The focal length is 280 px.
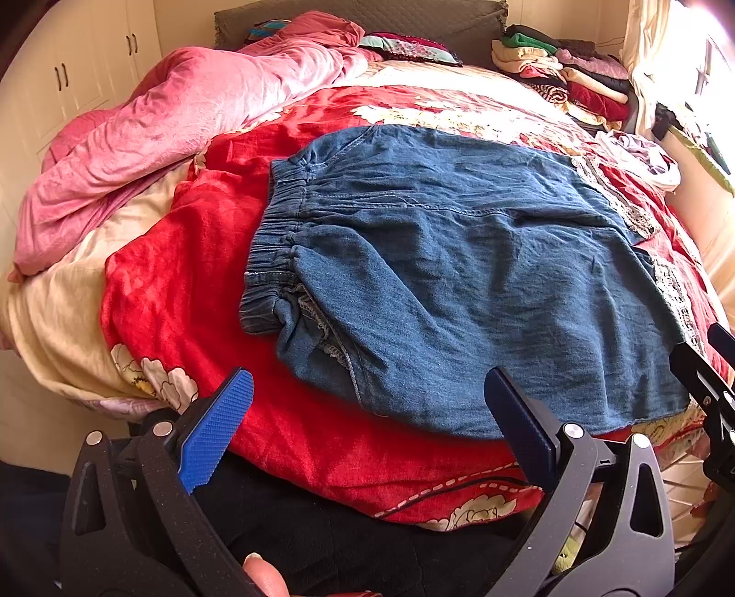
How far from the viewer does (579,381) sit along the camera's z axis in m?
0.153

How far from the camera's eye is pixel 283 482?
0.152 metres

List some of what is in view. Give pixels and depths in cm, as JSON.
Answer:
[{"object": "elastic waistband", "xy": [276, 257], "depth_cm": 19.5}]

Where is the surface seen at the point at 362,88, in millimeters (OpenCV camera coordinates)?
(-10, -538, 607)

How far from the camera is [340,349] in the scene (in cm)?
16.5

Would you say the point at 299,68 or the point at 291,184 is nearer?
the point at 291,184

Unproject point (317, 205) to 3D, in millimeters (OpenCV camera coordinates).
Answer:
(-41, -72, 224)

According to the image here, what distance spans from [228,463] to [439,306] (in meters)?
0.189

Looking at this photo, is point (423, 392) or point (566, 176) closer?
point (423, 392)

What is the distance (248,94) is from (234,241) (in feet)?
1.264

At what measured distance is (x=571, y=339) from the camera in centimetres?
16.9

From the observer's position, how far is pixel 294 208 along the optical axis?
8.81 inches

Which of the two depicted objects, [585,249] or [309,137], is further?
[309,137]

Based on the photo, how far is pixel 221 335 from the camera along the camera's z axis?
0.195 m

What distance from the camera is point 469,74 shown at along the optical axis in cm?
101.2

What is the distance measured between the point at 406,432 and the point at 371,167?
0.778ft

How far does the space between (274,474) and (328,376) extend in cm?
8.0

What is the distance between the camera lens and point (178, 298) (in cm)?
21.4
